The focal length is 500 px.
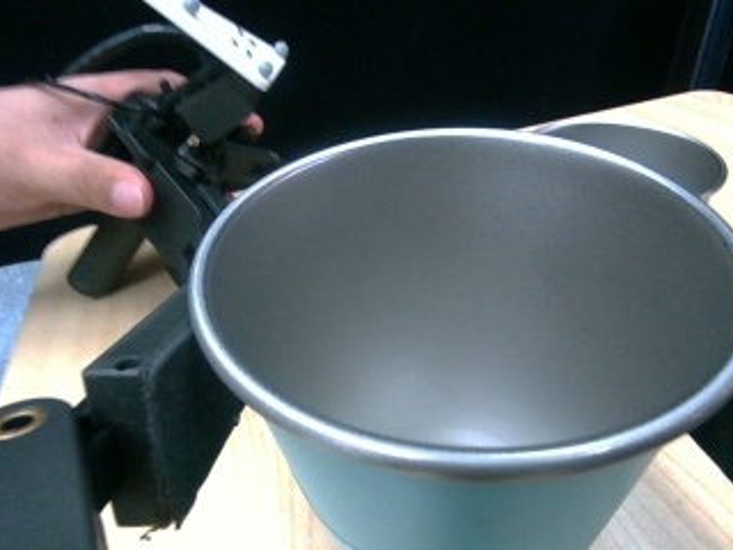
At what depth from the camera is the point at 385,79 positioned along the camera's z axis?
106.4 cm

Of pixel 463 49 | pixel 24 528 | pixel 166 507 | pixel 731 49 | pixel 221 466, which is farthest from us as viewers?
pixel 731 49

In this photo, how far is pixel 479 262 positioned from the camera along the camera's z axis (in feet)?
0.403

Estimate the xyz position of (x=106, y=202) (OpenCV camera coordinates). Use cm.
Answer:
(-10.9, -3.0, 21.7)

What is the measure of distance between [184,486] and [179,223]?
16.7cm

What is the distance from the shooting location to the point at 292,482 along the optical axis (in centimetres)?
18.9

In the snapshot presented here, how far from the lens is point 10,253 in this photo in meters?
1.160

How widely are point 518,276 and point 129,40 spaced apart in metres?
0.227

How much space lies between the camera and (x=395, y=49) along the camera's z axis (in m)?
1.033

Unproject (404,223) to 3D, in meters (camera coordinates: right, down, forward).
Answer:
(0.009, -0.013, 0.121)

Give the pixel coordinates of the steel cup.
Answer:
(477, 344)

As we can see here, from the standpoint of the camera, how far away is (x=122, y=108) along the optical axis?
0.726ft

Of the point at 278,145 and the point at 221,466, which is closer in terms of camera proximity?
the point at 221,466

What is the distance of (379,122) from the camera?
112.3 centimetres

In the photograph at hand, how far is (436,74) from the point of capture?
1090mm

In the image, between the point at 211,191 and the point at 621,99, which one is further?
the point at 621,99

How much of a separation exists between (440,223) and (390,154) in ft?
0.069

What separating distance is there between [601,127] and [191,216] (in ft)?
0.614
